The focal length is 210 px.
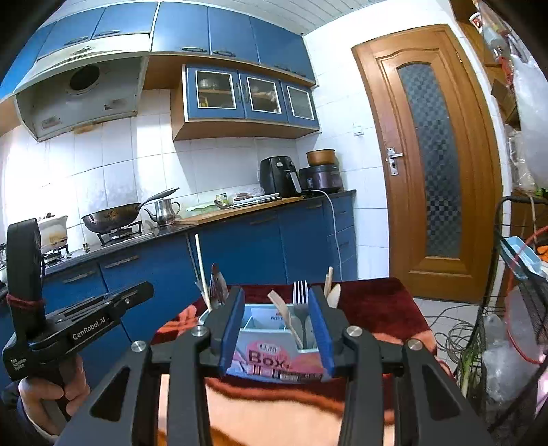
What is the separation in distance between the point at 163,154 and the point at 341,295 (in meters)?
1.258

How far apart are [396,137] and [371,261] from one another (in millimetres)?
960

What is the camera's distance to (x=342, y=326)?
8.2 cm

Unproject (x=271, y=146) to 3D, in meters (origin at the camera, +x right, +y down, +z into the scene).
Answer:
(-0.023, -0.762, 1.631)

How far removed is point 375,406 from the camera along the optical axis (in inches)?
1.60

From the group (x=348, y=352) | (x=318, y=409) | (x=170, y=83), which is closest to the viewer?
(x=348, y=352)

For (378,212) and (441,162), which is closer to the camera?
(441,162)

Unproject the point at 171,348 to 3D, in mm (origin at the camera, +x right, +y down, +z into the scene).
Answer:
(-41, 44, 68)

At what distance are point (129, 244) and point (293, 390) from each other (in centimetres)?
70.2

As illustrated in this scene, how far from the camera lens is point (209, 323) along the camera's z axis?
8.3 centimetres

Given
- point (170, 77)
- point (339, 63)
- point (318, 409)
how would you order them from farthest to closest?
point (339, 63)
point (170, 77)
point (318, 409)

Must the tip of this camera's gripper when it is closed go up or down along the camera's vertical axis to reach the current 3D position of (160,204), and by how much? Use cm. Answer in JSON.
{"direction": "up", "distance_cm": 23.0}

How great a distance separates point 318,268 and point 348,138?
99.7 centimetres

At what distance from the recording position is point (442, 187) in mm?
956

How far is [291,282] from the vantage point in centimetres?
117.2

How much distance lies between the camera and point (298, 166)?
1843 millimetres

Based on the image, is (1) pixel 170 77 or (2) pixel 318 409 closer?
(2) pixel 318 409

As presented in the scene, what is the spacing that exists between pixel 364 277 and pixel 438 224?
78.7cm

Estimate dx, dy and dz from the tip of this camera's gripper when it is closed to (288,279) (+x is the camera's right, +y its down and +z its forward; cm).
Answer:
(7.5, 19.0, 102.3)

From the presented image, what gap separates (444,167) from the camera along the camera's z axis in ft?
2.998

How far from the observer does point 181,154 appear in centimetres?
119.1

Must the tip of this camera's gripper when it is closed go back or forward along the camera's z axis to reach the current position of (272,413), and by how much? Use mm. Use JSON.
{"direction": "forward", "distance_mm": 77}

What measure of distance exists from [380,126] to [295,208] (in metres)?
0.819

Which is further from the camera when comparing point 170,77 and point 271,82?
point 271,82

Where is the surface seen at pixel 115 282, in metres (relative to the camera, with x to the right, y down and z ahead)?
(-0.587, 0.162, 0.601)

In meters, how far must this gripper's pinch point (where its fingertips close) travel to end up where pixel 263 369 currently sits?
0.206

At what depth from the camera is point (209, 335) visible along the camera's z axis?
7.4 cm
